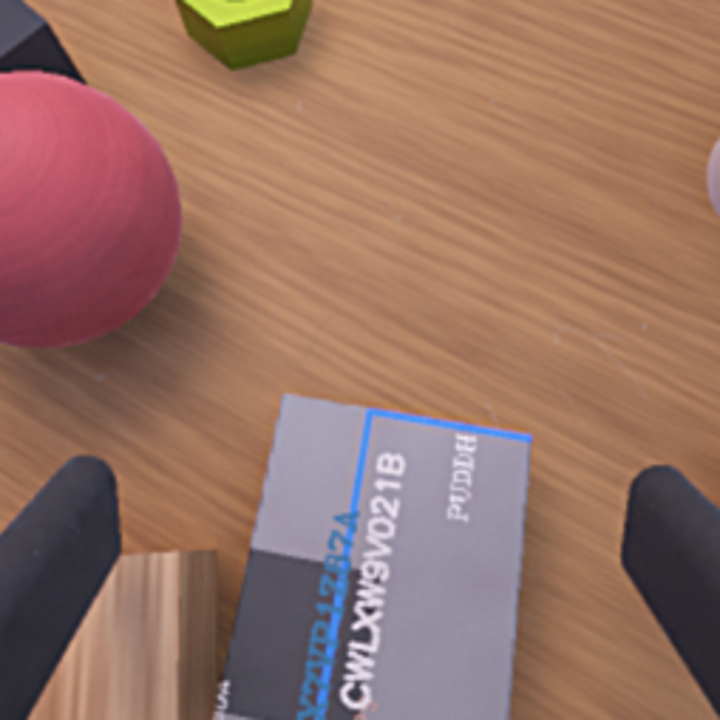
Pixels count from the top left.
What distance separates the ball at [29, 211] from the camera?
Options: 12.6 cm | 1.8 cm | 6.6 cm | 3.5 cm
Answer: 12.6 cm
Order the spot at [457, 211] and the box at [381, 591] by distance to the camera: which is closest?
Options: the spot at [457, 211] | the box at [381, 591]
Answer: the box at [381, 591]
Tell me the distance between the spot at [347, 537] and the spot at [469, 310].
Options: 0.9 cm | 7.3 cm | 3.6 cm | 1.8 cm
Answer: 7.3 cm
Please tell me the depth of the spot at [352, 256] as seen from the camera.
Options: 45.4 cm | 18.8 cm | 29.2 cm
Answer: 18.8 cm
